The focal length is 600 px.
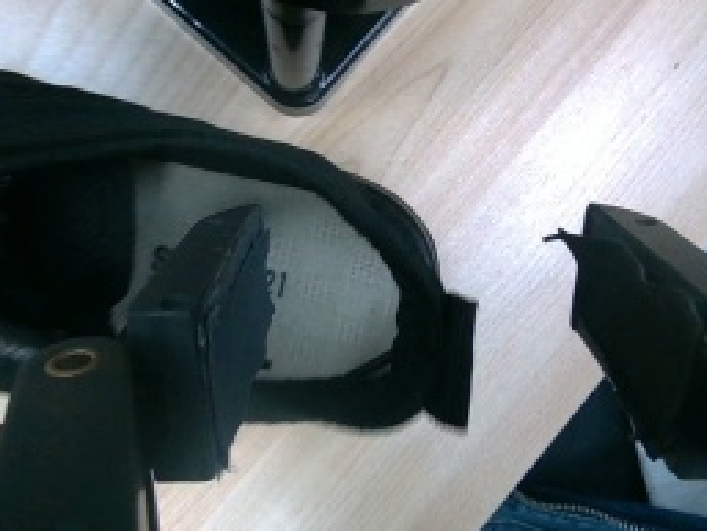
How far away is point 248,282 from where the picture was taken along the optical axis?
99 mm

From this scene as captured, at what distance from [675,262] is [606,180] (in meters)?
0.16

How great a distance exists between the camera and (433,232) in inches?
8.69

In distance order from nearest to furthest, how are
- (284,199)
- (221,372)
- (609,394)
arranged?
(221,372), (284,199), (609,394)

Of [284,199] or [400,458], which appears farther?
[400,458]

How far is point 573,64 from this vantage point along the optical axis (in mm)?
223

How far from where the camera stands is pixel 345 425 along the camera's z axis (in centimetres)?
20.6

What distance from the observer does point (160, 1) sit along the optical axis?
20.5 centimetres

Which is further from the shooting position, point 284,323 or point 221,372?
point 284,323

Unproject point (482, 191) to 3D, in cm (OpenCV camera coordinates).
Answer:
(4.9, -2.8, 22.2)

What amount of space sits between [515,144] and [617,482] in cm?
19.5

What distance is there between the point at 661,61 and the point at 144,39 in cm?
19.4

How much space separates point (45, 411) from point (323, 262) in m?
0.14

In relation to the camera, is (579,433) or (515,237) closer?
(515,237)

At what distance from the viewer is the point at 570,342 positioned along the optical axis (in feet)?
0.74

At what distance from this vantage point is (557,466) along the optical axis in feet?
1.01

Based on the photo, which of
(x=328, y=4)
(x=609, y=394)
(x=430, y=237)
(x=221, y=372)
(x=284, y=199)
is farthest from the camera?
(x=609, y=394)

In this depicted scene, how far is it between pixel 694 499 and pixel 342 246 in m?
0.23

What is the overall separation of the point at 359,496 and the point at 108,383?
17.1cm

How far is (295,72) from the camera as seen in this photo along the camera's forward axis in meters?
0.18

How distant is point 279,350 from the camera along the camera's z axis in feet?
0.69

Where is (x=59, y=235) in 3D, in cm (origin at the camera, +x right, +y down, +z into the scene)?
(-8.9, -0.9, 18.4)

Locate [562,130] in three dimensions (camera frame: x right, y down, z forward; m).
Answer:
(0.080, -0.051, 0.224)
